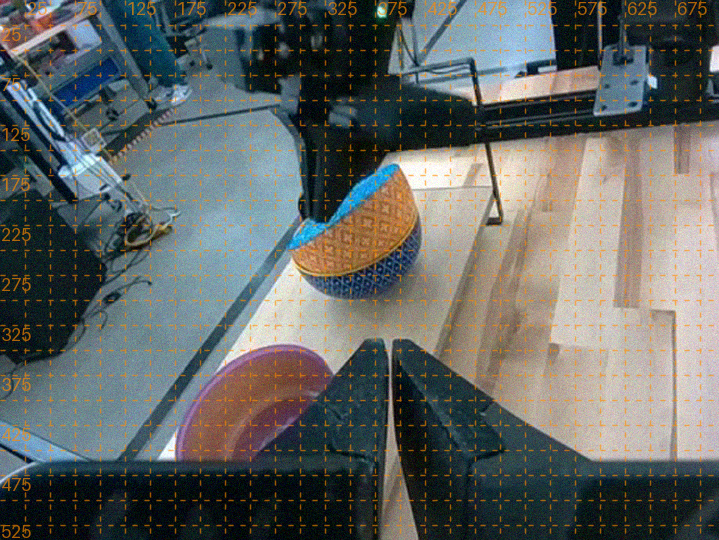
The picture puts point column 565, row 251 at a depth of 0.5m.
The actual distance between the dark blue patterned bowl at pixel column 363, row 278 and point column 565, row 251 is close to 0.2m.
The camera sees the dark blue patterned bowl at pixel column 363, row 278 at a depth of 0.4m.
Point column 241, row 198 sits 2.8m from the camera.
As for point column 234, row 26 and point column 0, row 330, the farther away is point column 0, row 330.
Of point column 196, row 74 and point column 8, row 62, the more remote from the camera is point column 196, row 74.
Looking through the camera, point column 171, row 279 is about 2.4m away.
